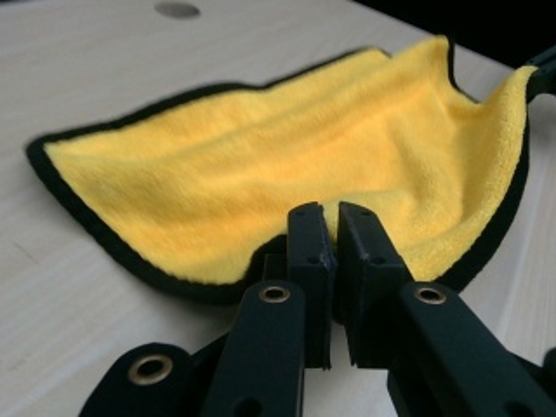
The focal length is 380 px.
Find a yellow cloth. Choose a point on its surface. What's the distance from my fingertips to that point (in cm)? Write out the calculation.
Where the fingertips would meet: pixel (327, 233), depth ≈ 11.4 cm
Yellow cloth: pixel (364, 134), depth ≈ 29.9 cm
Forward = object depth - fingertip depth = 29.9 - 11.4 = 18.5 cm
Right of the fingertips ≈ 4.5 cm
Down from the fingertips ≈ -6.6 cm
Distance = sqrt(forward^2 + right^2 + down^2) = sqrt(18.5^2 + 4.5^2 + (-6.6)^2) = 20.2 cm
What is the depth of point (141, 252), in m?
0.195
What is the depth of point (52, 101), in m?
0.272
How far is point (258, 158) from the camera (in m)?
0.247
